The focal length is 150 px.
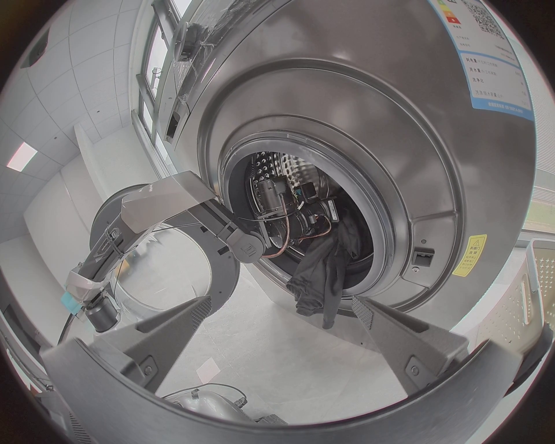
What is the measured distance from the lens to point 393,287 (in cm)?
16.1

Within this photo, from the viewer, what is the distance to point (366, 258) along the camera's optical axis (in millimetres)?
264

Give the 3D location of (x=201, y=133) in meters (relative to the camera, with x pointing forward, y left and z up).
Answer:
(0.215, 0.129, 0.150)

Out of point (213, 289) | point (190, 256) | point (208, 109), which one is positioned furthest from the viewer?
point (213, 289)

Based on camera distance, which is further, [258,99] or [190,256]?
[190,256]

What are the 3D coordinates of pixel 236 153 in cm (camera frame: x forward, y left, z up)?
(19.8, 5.8, 9.7)

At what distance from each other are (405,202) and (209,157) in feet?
0.980

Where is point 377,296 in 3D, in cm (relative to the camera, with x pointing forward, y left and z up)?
(19.0, -15.4, -11.4)

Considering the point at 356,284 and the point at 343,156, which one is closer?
the point at 343,156

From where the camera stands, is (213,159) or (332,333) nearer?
(213,159)

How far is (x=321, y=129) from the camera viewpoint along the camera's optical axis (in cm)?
11.5

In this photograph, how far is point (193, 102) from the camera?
6.76 inches

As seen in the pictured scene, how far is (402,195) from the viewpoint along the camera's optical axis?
104 millimetres

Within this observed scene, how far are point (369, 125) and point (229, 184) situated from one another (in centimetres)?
24.2

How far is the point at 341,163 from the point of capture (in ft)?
0.403

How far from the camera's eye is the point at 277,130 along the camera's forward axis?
142mm

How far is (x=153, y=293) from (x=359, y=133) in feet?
1.897

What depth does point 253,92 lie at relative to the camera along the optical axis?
0.122 m

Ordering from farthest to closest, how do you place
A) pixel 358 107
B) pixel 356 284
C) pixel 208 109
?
pixel 356 284 → pixel 208 109 → pixel 358 107

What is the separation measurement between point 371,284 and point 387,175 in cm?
15.7

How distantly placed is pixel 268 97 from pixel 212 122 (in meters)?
0.113

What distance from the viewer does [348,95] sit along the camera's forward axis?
0.268ft

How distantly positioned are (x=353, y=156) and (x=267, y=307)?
28.30 inches
